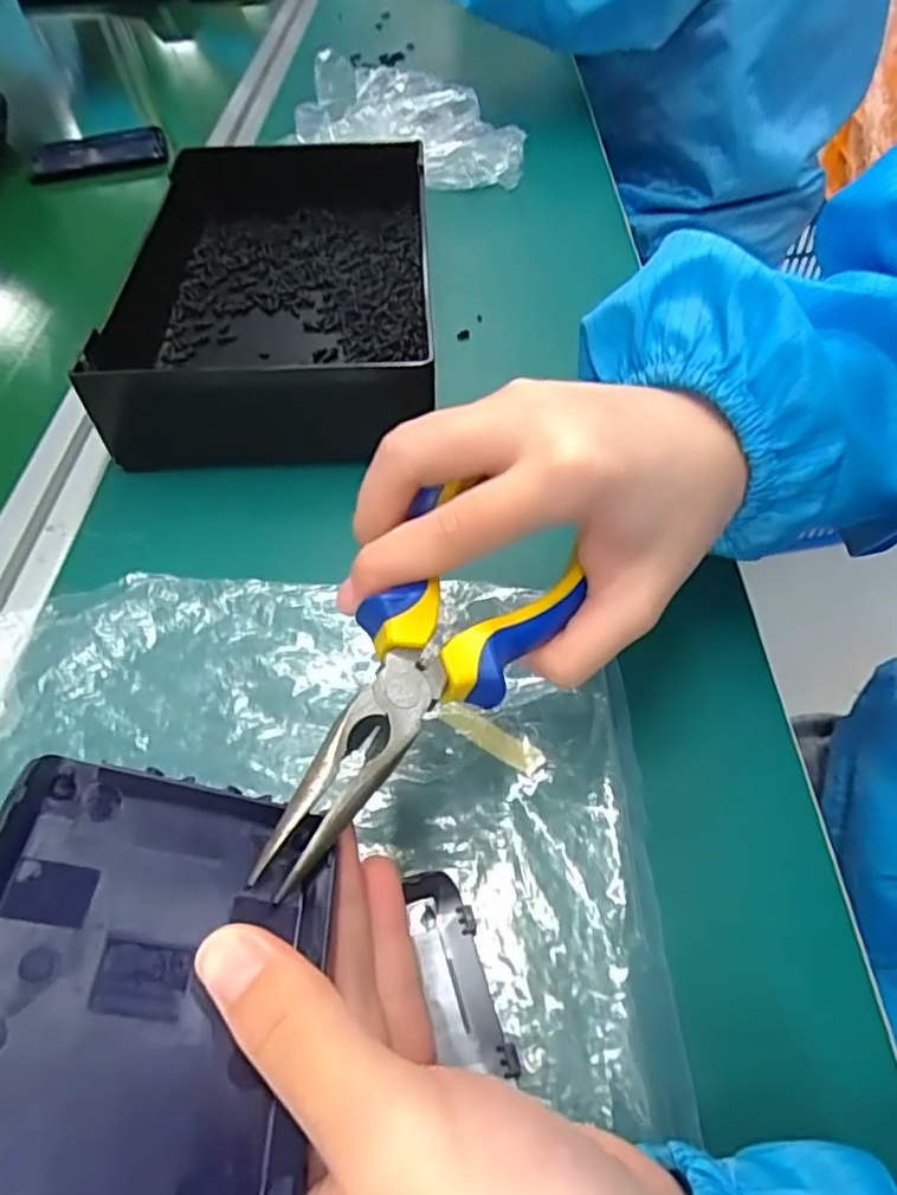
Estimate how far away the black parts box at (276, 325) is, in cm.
41.6
